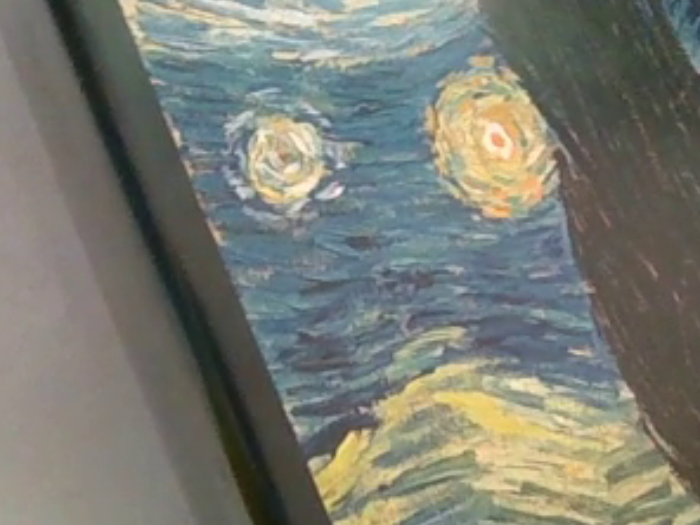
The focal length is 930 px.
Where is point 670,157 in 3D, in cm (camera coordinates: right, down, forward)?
(3.7, -1.2, 10.5)

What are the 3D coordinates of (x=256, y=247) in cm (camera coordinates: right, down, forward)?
(-0.9, -0.2, 9.3)

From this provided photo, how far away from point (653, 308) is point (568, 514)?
0.025m

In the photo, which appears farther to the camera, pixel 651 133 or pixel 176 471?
pixel 176 471

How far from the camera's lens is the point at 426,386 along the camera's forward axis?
0.312 ft

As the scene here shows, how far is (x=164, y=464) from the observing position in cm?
16.1

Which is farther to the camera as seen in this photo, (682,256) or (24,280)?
(24,280)

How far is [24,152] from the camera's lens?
16.2 cm

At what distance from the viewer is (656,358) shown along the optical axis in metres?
0.101

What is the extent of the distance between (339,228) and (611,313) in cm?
3.2

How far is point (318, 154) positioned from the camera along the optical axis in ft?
0.313

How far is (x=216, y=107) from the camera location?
9.4cm

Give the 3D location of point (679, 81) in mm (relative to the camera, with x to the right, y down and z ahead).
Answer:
(39, -21, 106)

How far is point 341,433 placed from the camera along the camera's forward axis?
0.303ft

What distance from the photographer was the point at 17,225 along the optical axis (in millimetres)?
160

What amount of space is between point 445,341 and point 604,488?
0.077 ft

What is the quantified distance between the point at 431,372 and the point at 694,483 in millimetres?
33

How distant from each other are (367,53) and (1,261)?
0.088 m

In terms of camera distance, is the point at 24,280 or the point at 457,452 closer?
the point at 457,452

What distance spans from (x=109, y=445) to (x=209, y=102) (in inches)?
3.32

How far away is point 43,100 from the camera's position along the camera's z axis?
164mm
